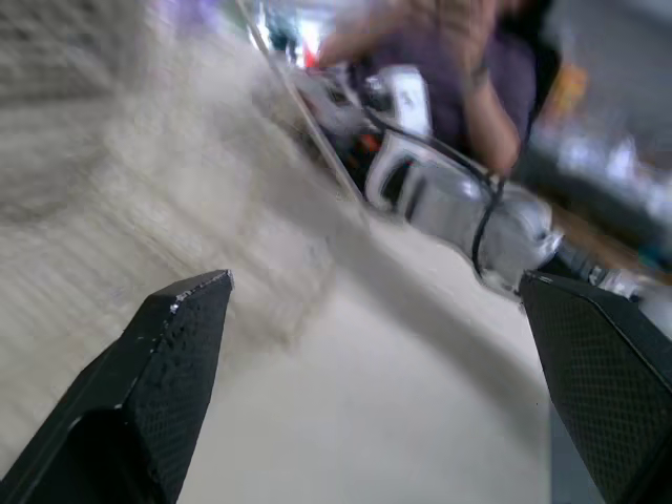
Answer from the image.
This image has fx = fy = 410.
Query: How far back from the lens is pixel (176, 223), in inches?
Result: 10.8 inches.
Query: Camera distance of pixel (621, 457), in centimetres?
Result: 6.5 centimetres.
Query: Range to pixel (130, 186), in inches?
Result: 11.0 inches.
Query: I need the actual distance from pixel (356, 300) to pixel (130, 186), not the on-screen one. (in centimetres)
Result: 17.5 centimetres.
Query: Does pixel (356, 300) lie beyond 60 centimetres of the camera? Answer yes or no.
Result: No.
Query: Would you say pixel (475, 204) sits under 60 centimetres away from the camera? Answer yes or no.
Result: Yes.
